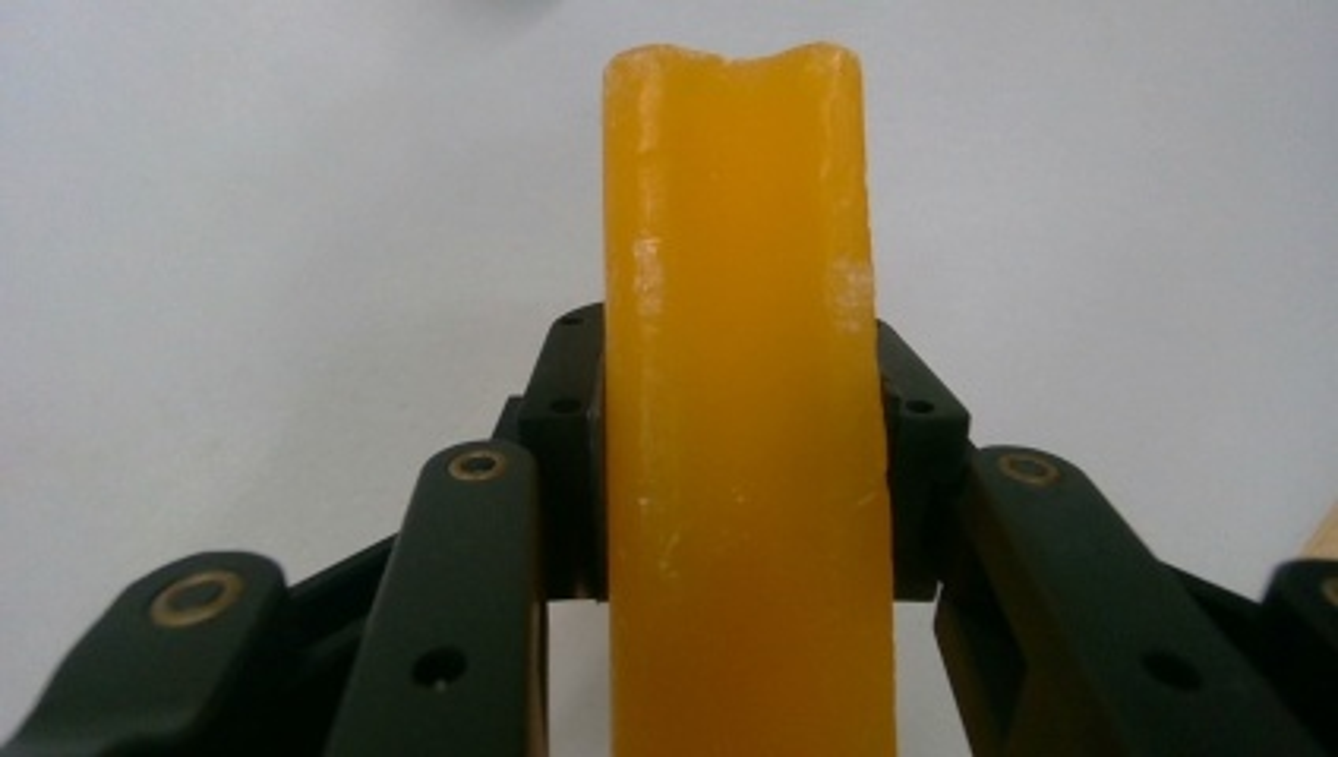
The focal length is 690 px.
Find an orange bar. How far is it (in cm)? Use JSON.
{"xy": [736, 392], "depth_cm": 8.0}
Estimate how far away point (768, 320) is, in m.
0.081
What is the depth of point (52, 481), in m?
0.168
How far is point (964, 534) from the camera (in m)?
0.077
